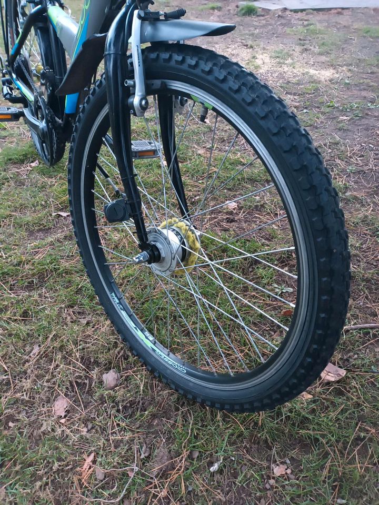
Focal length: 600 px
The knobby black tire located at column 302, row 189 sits 32 in from the camera.
